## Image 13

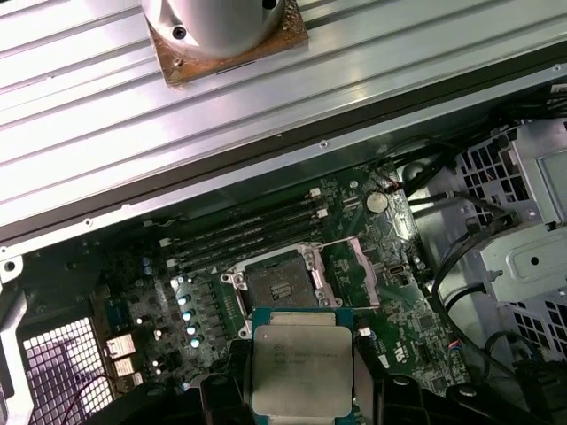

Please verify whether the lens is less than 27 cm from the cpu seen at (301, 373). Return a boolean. True
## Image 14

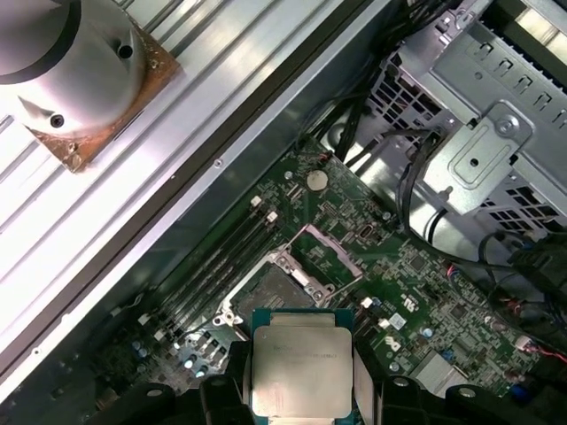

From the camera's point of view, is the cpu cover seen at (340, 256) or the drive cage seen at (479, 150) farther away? cpu cover
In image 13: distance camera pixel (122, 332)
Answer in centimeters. 31.9
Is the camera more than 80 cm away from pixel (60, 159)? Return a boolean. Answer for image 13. False
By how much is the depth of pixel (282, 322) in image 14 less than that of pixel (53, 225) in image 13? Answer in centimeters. 3.9
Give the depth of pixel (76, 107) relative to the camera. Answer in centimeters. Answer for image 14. 31.6
